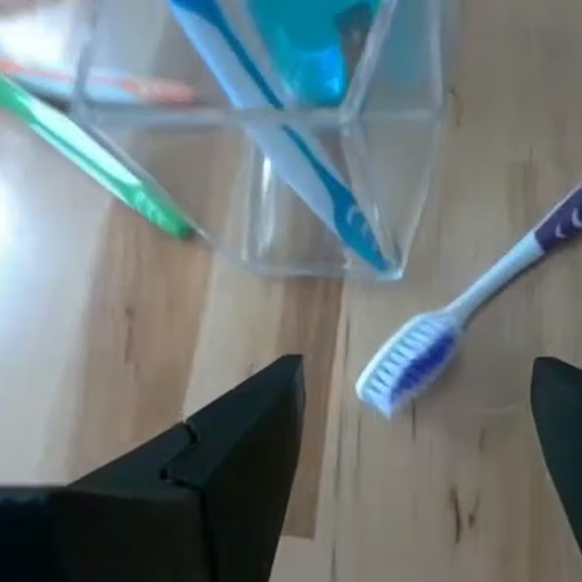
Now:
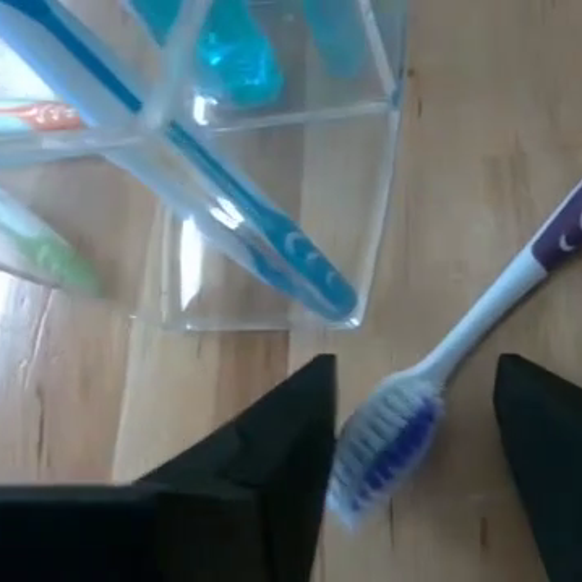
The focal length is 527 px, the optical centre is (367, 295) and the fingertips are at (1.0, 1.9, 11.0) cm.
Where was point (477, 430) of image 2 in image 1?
[486, 359]
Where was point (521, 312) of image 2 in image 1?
[523, 278]
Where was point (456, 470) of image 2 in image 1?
[465, 388]
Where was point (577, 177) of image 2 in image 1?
[572, 185]
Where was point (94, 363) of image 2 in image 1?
[178, 294]
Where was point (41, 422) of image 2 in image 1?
[129, 338]
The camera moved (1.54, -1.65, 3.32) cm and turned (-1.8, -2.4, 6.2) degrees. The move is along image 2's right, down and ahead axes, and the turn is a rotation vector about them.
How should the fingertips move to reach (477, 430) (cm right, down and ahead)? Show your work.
Same point in image 1: (486, 359)
Lens distortion: small
Without the rotation = (486, 359) rotated by (1.8, 2.4, -6.2) degrees = (514, 328)
Parallax in y = 328 − 430 = -102 px
Pixels from centre = 328 − 295 = 33 px
Depth = (focal length × move down − pixels from centre × move ahead) / parallax = (527 × (-1.65) − 33 × 3.32) / (-102) = (-869.55 − 109.56) / (-102) = -979.11 / (-102) = 9.6 cm
Right of the camera = (x − centre x) × depth / focal length = (477 − 367) × 9.6 / 527 = 2.0 cm
Down from the camera = (y − centre y) × depth / focal length = (430 − 295) × 9.6 / 527 = 2.5 cm
Offset = (right, down, depth) − fingertips = (2.0, 2.5, 9.6) − (1.0, 1.9, 11.0) = (1.0, 0.6, -1.4) cm
If I closed now, would that point be between the fingertips? yes
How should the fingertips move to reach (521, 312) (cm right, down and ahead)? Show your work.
Same point in image 1: (523, 278)
Lens distortion: small
Without the rotation = (523, 278) rotated by (1.8, 2.4, -6.2) degrees = (544, 243)
Parallax in y = 243 − 312 = -69 px
Pixels from centre = 243 − 295 = -52 px
Depth = (focal length × move down − pixels from centre × move ahead) / parallax = (527 × (-1.65) − (-52) × 3.32) / (-69) = (-869.55 − (-172.64)) / (-69) = -696.91 / (-69) = 10.1 cm
Right of the camera = (x − centre x) × depth / focal length = (521 − 367) × 10.1 / 527 = 3.0 cm
Down from the camera = (y − centre y) × depth / focal length = (312 − 295) × 10.1 / 527 = 0.3 cm
Offset = (right, down, depth) − fingertips = (3.0, 0.3, 10.1) − (1.0, 1.9, 11.0) = (2.0, -1.6, -0.9) cm
If I closed now, would that point be between the fingertips? maybe
